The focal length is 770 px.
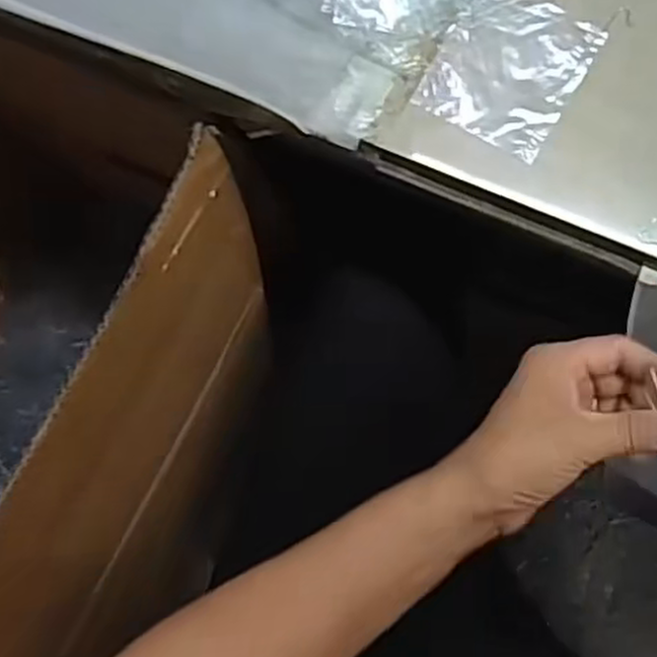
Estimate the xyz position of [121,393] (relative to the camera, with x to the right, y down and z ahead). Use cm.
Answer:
(-11.8, 3.7, 51.4)

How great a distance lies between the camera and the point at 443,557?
1.245 feet

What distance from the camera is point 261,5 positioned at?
19.06 inches

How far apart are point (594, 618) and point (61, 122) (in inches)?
34.71

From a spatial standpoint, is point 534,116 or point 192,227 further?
point 192,227

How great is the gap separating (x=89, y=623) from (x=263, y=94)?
374mm

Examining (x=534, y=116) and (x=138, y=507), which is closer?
(x=534, y=116)

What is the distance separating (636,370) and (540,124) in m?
0.157

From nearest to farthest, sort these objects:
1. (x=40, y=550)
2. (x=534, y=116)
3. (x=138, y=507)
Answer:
1. (x=534, y=116)
2. (x=40, y=550)
3. (x=138, y=507)

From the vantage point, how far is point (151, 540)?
2.029ft

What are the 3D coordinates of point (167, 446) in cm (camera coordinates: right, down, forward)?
(-10.6, 8.2, 59.9)

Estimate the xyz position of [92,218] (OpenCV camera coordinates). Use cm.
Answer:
(-23.6, -12.1, 88.4)

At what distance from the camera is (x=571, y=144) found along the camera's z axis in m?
0.421

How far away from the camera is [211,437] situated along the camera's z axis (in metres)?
0.645

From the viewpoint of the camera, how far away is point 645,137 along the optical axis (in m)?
0.412

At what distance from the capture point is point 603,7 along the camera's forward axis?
1.436 feet

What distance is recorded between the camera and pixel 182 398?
59.4cm

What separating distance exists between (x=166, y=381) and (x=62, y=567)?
0.412 ft

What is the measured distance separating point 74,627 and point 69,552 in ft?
0.226

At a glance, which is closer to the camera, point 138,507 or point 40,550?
point 40,550

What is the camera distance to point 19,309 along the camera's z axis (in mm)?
915

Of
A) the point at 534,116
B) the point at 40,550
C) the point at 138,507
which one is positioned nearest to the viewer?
the point at 534,116

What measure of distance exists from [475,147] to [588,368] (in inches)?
5.80
